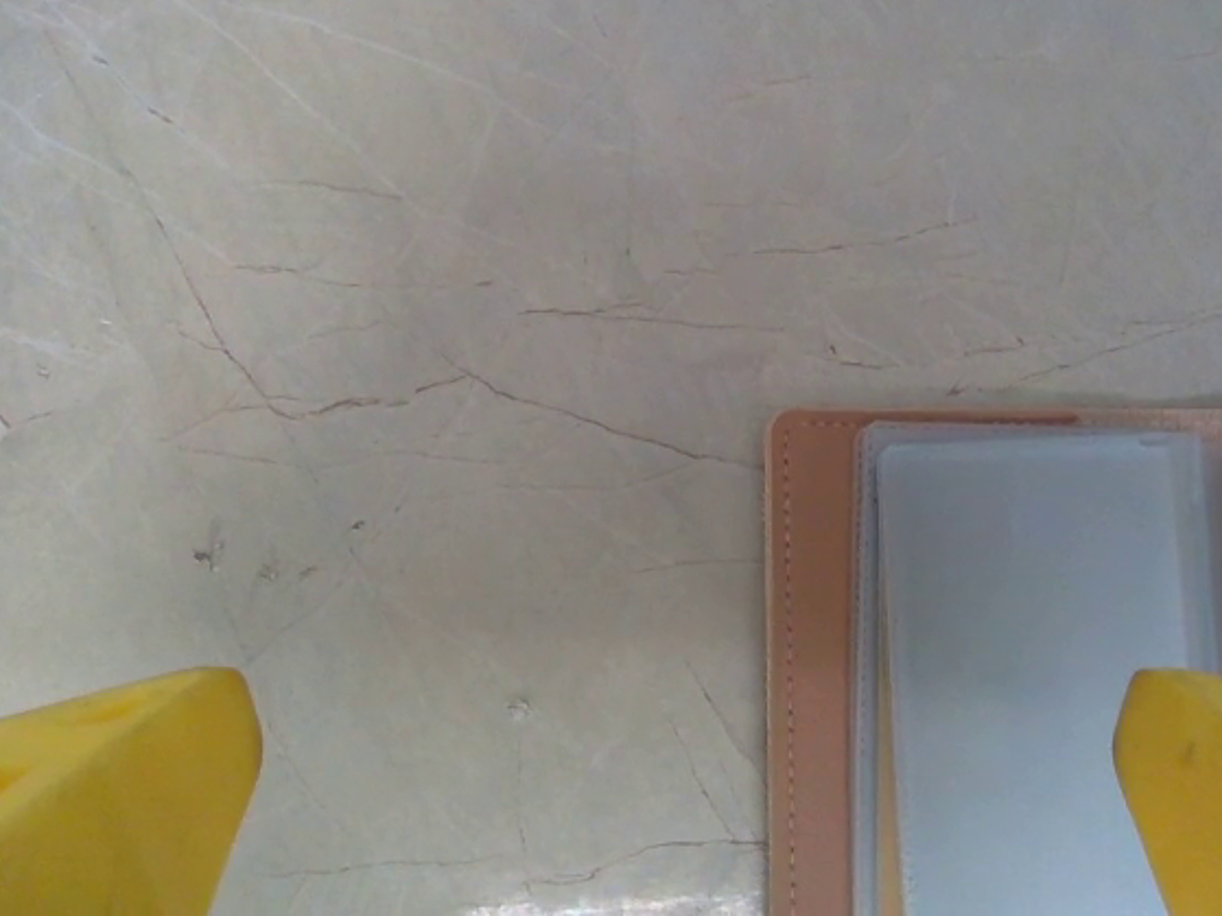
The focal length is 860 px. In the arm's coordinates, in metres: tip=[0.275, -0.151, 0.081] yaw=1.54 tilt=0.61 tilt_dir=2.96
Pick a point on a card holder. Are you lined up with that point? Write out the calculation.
Card holder: at (1021, 654)
Spot straight below the gripper: (649, 639)
Gap right in the image ≈ 0.069 m
Gap up in the image ≈ -0.004 m
Image right, in the arm's axes = (cos(yaw), sin(yaw)) = (cos(1.54), sin(1.54)) = (0.031, 1.000)
Image up, in the arm's axes = (-sin(yaw), cos(yaw)) = (-1.000, 0.031)
Move = gap right × image right + gap up × image up = 0.069 × (0.031, 1.000) + (-0.004) × (-1.000, 0.031) = (0.006, 0.069) m
New position = tip + move = (0.275, -0.151) + (0.006, 0.069) = (0.281, -0.082) m
Distance to move = √(0.006² + 0.069²) = 0.069 m
Lined up (within 0.02 m)? 0.069 ≥ 0.02, so no
